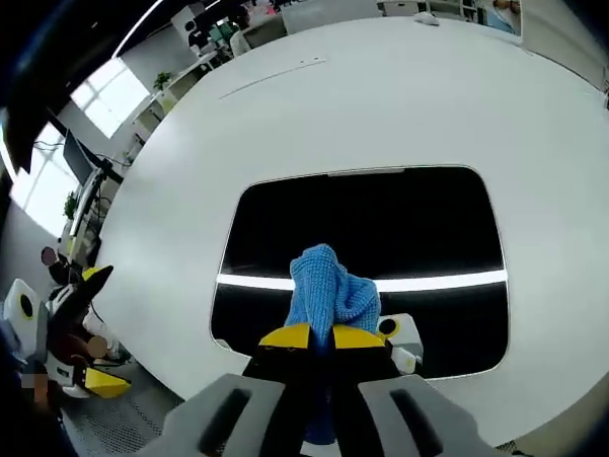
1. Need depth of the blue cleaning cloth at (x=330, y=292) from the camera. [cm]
10.9 centimeters
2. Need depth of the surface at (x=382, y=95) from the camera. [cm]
23.4 centimeters
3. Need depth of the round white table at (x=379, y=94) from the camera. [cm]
23.7 centimeters
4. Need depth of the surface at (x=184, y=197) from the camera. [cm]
28.1 centimeters
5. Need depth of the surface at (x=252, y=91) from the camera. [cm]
40.1 centimeters
